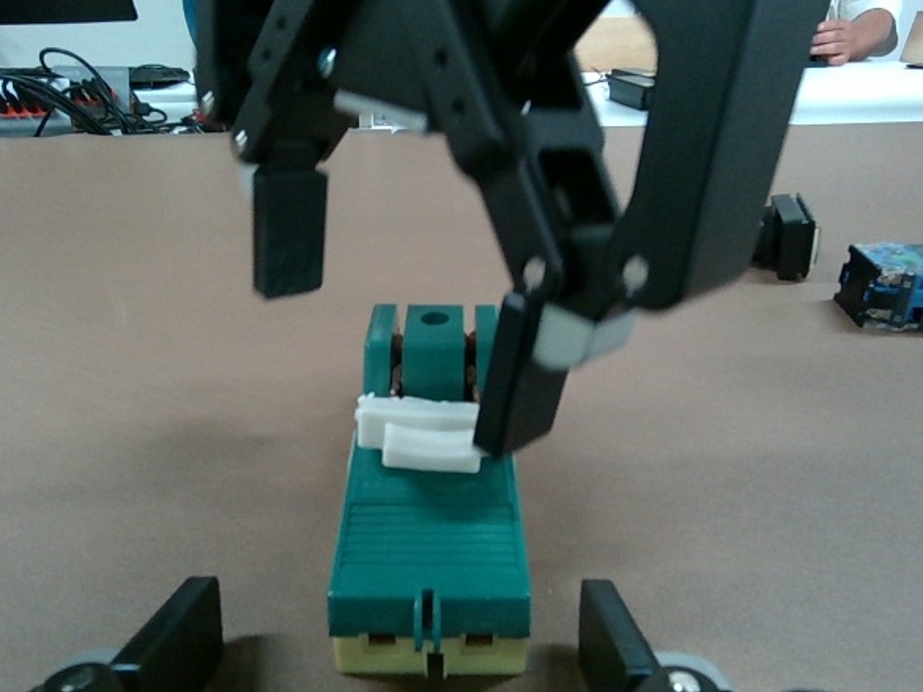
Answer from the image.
Operator: Quick sanity check: is the white lever @ (421, 434) closer than 10 cm to the end effector tips? Reply YES or NO.
Robot: YES
Operator: How do I reposition the tool tip sideways and up or down so it's aimed at the load switch @ (432, 538)? Tell me briefly.
Robot: Just 0.9 cm right and 3.0 cm up.
